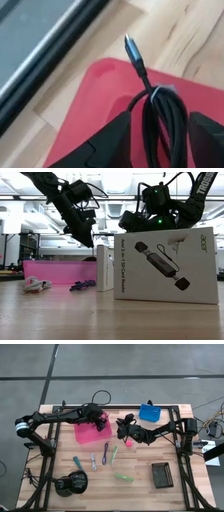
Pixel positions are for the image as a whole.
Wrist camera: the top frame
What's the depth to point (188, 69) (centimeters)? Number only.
24.8
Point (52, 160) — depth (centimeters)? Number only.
18.7
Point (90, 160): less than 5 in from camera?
yes
